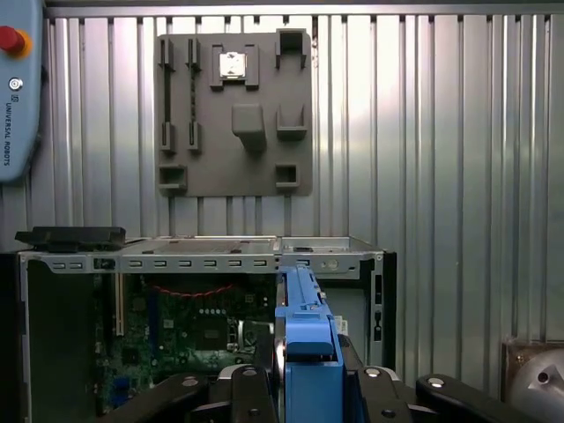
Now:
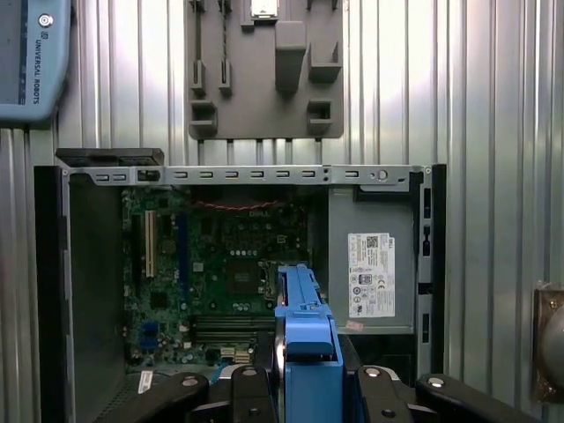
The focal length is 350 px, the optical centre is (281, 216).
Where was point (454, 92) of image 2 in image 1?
[422, 148]
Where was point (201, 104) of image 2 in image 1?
[169, 167]
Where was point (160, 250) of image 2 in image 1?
[131, 308]
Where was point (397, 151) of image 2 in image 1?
[367, 206]
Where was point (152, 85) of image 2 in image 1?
[123, 141]
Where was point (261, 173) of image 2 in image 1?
[214, 262]
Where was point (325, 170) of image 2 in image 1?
[276, 259]
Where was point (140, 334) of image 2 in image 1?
[111, 390]
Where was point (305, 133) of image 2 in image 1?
[274, 192]
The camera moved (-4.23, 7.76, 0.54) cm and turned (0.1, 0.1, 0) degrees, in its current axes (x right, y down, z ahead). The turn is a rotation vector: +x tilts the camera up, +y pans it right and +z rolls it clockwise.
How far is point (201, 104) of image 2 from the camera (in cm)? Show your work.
Same point in image 1: (169, 167)
Lens distortion: small
Without the rotation = (169, 167) rotated by (-0.1, -0.1, 0) degrees = (168, 168)
Shift in y = 168 - 104 = 64 px
Pixels from centre = 168 - 216 = -48 px
Depth = (focal length × move down - pixels from centre × move ahead) / shift = (350 × 7.76 - (-48) × 0.54) / 64 = (2716 - (-25.92)) / 64 = 2741.92 / 64 = 42.8 cm
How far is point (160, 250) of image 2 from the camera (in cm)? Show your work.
Same point in image 1: (131, 308)
Lens distortion: small
Without the rotation = (131, 308) rotated by (-0.1, -0.1, 0) degrees = (130, 309)
Shift in y = 309 - 250 = 59 px
Pixels from centre = 309 - 216 = 93 px
Depth = (focal length × move down - pixels from centre × move ahead) / shift = (350 × 7.76 - 93 × 0.54) / 59 = (2716 - 50.22) / 59 = 2665.78 / 59 = 45.2 cm
